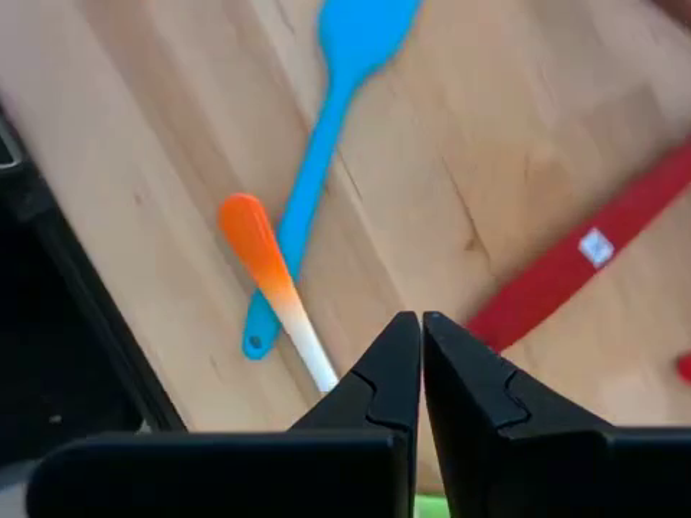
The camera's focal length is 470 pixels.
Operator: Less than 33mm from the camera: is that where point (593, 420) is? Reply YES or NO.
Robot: NO.
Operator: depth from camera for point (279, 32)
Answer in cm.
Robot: 21.0cm.
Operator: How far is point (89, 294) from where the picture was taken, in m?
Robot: 0.261m.
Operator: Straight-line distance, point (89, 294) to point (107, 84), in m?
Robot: 0.109m.
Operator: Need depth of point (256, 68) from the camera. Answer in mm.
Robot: 215mm.
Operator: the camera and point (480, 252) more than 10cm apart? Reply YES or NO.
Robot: YES.
